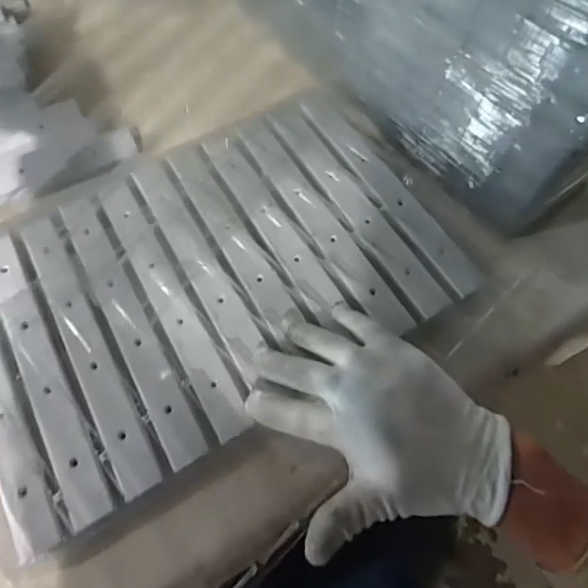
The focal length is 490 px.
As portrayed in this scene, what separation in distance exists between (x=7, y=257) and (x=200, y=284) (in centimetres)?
17.5

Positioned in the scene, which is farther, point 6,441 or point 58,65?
point 58,65

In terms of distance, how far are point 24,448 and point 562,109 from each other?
0.464 meters

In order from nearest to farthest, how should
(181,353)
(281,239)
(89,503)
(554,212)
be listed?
(89,503), (181,353), (281,239), (554,212)

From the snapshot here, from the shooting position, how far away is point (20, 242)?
0.419 meters

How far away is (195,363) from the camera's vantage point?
1.310 ft

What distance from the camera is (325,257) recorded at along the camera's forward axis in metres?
0.443

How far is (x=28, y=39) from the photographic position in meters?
0.444

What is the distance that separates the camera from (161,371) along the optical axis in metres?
0.397

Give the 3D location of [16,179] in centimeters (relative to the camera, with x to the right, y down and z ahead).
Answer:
(-28.0, -11.4, 45.5)

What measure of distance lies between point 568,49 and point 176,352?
0.358 m

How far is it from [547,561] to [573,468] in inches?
36.91

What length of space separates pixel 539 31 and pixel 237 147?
268 millimetres

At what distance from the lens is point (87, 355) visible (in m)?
0.392

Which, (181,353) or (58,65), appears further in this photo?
(58,65)

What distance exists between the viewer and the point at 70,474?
0.360 metres

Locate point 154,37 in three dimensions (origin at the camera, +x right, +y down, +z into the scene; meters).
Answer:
(-0.167, -0.307, 0.538)

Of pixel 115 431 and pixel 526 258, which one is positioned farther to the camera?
pixel 526 258

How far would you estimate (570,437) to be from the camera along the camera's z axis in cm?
114.7

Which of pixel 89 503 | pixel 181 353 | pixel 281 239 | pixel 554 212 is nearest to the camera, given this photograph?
pixel 89 503

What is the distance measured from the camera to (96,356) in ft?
1.290

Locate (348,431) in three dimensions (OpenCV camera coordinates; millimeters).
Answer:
(34, 89, 345)

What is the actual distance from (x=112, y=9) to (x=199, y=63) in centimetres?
12.0
